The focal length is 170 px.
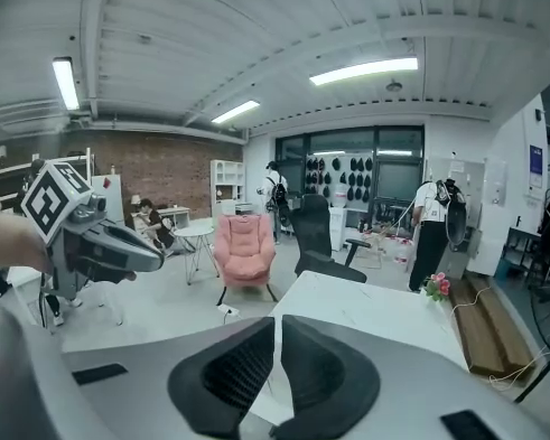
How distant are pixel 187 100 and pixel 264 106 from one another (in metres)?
1.557

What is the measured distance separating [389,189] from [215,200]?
13.622ft

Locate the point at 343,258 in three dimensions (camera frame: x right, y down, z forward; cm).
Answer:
(127.0, 70.0, 295.4)

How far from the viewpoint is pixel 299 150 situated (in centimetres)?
420.4

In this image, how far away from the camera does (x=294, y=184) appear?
14.499ft

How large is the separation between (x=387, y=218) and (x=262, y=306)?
9.930 feet

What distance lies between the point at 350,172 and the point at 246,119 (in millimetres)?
2801

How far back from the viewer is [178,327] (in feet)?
4.201

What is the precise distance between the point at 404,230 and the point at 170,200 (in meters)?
5.145

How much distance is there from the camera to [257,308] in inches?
63.36

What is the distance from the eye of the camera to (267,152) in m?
4.471

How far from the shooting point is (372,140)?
124.37 inches

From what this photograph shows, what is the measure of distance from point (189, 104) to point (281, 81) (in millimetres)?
1880

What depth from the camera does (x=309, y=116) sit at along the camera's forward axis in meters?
3.541

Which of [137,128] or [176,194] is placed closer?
[137,128]

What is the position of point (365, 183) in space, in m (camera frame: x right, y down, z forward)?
(1.961, -0.825, 3.384)

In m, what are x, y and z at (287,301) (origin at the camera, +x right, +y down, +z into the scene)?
(0.049, 0.329, 0.635)

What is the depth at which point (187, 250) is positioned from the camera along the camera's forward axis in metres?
2.989

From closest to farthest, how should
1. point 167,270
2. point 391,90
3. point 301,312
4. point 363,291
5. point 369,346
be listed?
point 369,346 < point 301,312 < point 363,291 < point 391,90 < point 167,270

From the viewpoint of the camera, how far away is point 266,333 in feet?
0.302

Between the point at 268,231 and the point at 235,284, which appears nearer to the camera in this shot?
the point at 235,284

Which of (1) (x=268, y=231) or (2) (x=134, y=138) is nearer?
(1) (x=268, y=231)

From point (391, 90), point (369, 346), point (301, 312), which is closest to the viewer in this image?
point (369, 346)
